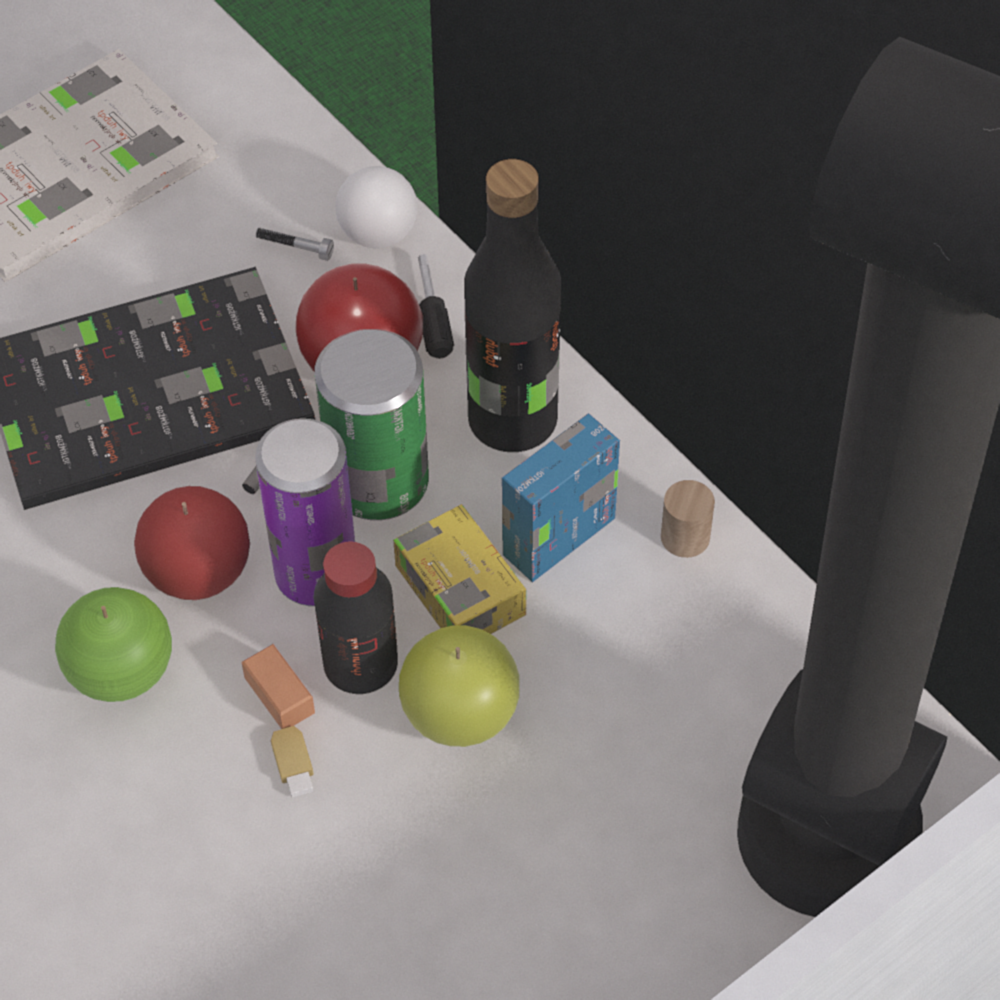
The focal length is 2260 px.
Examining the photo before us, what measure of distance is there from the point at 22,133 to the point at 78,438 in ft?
0.91

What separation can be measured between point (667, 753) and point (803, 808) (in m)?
0.15

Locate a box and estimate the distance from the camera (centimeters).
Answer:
(559, 497), 137.5 centimeters

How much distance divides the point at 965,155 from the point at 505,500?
638mm

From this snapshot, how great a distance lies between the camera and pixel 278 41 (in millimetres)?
2882

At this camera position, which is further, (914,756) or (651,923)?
(651,923)

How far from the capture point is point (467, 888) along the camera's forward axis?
1.31 metres

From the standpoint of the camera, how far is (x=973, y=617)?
2032 millimetres

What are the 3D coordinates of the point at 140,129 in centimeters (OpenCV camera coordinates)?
(-25.9, -26.7, 163.2)

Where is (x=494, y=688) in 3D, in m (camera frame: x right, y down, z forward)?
(-0.003, 0.110, 1.319)

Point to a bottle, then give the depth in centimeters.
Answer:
(512, 319), 137.2 centimeters

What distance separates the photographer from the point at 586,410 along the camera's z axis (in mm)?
1505

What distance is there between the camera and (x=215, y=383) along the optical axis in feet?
4.94

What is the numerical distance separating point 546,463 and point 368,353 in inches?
5.02

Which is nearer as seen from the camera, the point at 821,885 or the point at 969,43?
the point at 821,885

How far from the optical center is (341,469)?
132.1 centimetres

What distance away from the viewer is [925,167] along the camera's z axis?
78.1cm

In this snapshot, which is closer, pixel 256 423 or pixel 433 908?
pixel 433 908

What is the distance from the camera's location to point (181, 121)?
1.64 metres
